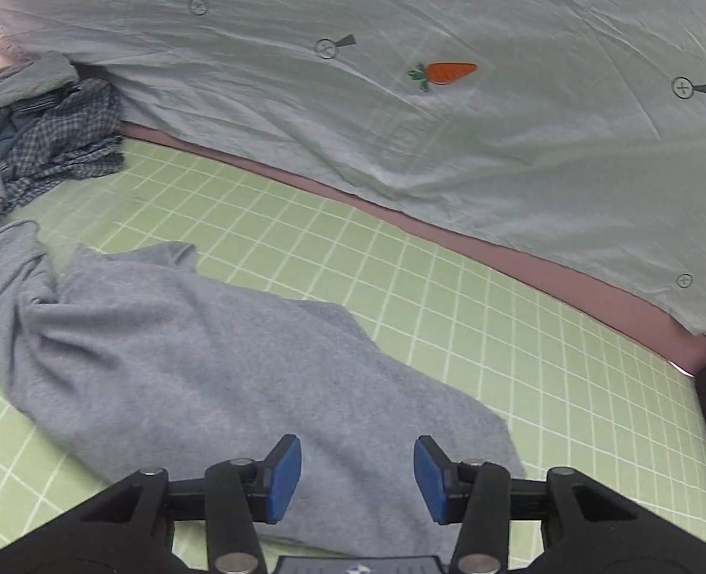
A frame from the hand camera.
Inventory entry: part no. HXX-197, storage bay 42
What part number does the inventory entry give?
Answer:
The part number given is HXX-197.
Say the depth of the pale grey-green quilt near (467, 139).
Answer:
Looks like 457 mm.
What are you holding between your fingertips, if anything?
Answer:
I'm not holding anything between my fingertips.
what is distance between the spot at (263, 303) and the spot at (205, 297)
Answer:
I get 56 mm.
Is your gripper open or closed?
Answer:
My gripper is open, with a wide gap between its two fingers.
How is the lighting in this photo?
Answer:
Soft, even and fairly bright
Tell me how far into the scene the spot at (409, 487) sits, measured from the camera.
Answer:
Depth: 252 mm.
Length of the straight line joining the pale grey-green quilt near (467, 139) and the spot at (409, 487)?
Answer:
388 mm or so.
